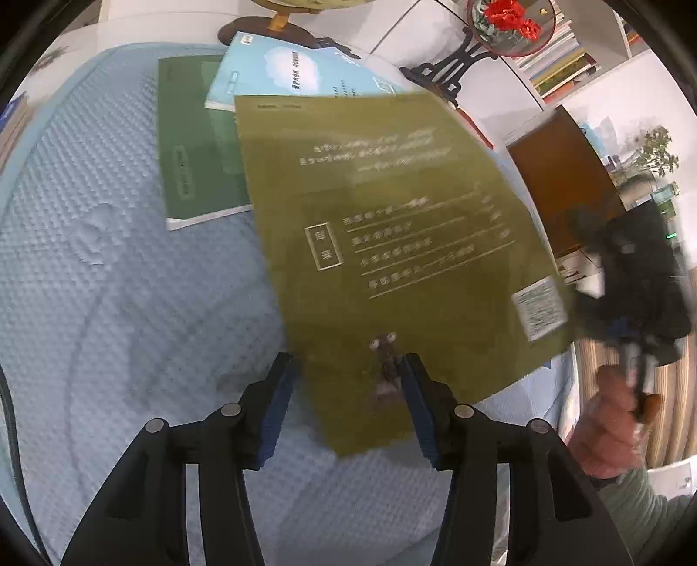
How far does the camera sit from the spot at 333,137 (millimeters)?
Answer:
approx. 159 mm
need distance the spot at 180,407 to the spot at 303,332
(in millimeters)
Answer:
approx. 69 mm
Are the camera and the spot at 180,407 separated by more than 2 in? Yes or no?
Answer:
yes
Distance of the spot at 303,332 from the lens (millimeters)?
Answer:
approx. 128 mm
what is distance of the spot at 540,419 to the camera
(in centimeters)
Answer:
approx. 6.1 cm
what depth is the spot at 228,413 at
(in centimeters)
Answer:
approx. 7.1 cm
